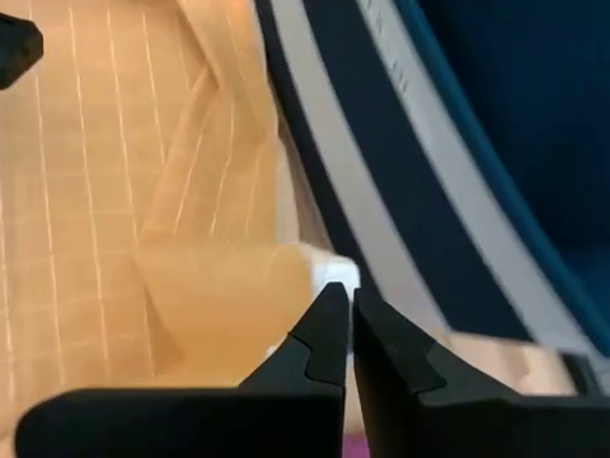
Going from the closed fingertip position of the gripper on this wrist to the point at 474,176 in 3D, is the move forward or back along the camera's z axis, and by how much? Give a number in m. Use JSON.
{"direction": "forward", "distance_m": 0.066}

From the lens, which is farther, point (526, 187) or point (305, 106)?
point (526, 187)

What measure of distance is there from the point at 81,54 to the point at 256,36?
0.16 m

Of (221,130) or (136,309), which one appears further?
(221,130)

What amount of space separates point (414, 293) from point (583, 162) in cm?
23.4

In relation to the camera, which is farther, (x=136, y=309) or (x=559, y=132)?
(x=559, y=132)

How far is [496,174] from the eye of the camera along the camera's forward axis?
0.537ft

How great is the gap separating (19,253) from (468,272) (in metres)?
0.31

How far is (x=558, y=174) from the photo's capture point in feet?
1.30

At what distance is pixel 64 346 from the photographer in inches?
11.70

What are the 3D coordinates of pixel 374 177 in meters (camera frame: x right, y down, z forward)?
(0.044, -0.032, 0.258)

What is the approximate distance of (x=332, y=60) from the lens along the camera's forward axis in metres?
0.26

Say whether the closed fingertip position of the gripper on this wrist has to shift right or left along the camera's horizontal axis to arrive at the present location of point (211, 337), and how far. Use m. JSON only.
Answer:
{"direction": "left", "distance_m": 0.083}

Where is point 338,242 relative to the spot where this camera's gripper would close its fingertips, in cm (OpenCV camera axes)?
(1.8, -0.7, 25.6)

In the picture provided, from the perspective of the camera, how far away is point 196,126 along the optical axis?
1.266 ft

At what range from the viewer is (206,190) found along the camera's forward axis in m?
0.37

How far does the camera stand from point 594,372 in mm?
465

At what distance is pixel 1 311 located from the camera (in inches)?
11.46

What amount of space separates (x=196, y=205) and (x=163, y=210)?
2.8cm

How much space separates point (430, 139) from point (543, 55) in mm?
288

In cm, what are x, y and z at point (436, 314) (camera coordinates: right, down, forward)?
(8.6, 5.6, 26.7)

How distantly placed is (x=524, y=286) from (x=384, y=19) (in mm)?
139

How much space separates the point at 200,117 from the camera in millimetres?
390

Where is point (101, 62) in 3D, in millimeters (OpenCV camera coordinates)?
(-184, -150, 370)

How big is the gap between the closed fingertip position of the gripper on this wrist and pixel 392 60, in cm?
13.7
